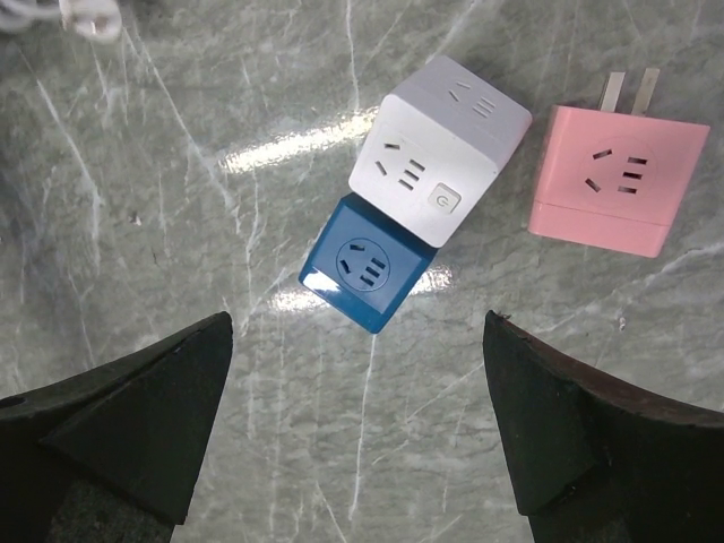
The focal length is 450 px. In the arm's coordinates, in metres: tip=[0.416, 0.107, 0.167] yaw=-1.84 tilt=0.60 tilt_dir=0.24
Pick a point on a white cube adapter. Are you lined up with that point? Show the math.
White cube adapter: pixel (441, 164)
Going straight down, the gripper lands at: (420, 244)
Offset right in the picture: about 0.013 m
Offset up in the picture: about 0.044 m
Picture right, in the arm's axes = (cos(yaw), sin(yaw)) = (cos(-1.84), sin(-1.84)) = (-0.266, -0.964)
Picture up, in the arm's axes = (-sin(yaw), cos(yaw)) = (0.964, -0.266)
Move = offset right * picture right + offset up * picture up = 0.013 * (-0.266, -0.964) + 0.044 * (0.964, -0.266) = (0.039, -0.024) m
New position = tip + move = (0.416, 0.107) + (0.039, -0.024) = (0.455, 0.083) m
Distance to move = sqrt(0.039^2 + (-0.024)^2) = 0.046 m
Lined up (within 0.02 m)? 0.046 >= 0.02, so no
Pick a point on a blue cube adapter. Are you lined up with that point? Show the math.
Blue cube adapter: pixel (365, 263)
Going straight down, the gripper lands at: (420, 244)
Offset right in the picture: about -0.030 m
Offset up in the picture: about -0.012 m
Picture right, in the arm's axes = (cos(yaw), sin(yaw)) = (cos(-1.84), sin(-1.84)) = (-0.266, -0.964)
Picture up, in the arm's axes = (-sin(yaw), cos(yaw)) = (0.964, -0.266)
Move = offset right * picture right + offset up * picture up = -0.030 * (-0.266, -0.964) + (-0.012) * (0.964, -0.266) = (-0.004, 0.032) m
New position = tip + move = (0.416, 0.107) + (-0.004, 0.032) = (0.412, 0.139) m
Distance to move = sqrt((-0.004)^2 + 0.032^2) = 0.032 m
Lined up (within 0.02 m)? 0.032 >= 0.02, so no
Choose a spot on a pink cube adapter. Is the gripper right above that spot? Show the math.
Pink cube adapter: pixel (617, 181)
Going straight down, the gripper lands at: (420, 244)
Offset right in the picture: about 0.087 m
Offset up in the picture: about 0.038 m
Picture right, in the arm's axes = (cos(yaw), sin(yaw)) = (cos(-1.84), sin(-1.84)) = (-0.266, -0.964)
Picture up, in the arm's axes = (-sin(yaw), cos(yaw)) = (0.964, -0.266)
Move = offset right * picture right + offset up * picture up = 0.087 * (-0.266, -0.964) + 0.038 * (0.964, -0.266) = (0.013, -0.094) m
New position = tip + move = (0.416, 0.107) + (0.013, -0.094) = (0.429, 0.013) m
Distance to move = sqrt(0.013^2 + (-0.094)^2) = 0.095 m
Lined up (within 0.02 m)? 0.095 >= 0.02, so no
